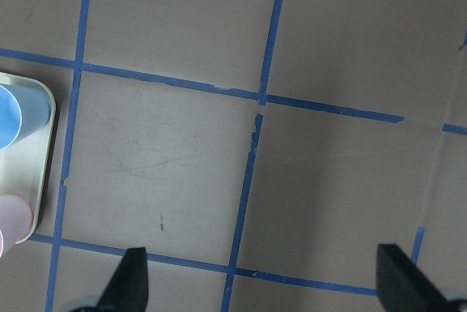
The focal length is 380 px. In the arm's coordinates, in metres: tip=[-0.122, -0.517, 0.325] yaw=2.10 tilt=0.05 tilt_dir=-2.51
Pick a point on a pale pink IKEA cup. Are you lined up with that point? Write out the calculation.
Pale pink IKEA cup: at (0, 220)
Spot straight below the gripper: (243, 146)
Error right in the picture ≈ -0.286 m
Error up in the picture ≈ -0.074 m
Picture right, in the arm's axes = (cos(yaw), sin(yaw)) = (cos(2.10), sin(2.10)) = (-0.505, 0.863)
Picture up, in the arm's axes = (-sin(yaw), cos(yaw)) = (-0.863, -0.505)
Move = error right × picture right + error up × picture up = -0.286 × (-0.505, 0.863) + (-0.074) × (-0.863, -0.505) = (0.208, -0.209) m
Target = tip + move = (-0.122, -0.517) + (0.208, -0.209) = (0.086, -0.726) m
Length of the move = √(0.208² + (-0.209)²) = 0.295 m
Lined up (within 0.02 m)? 0.295 ≥ 0.02, so no
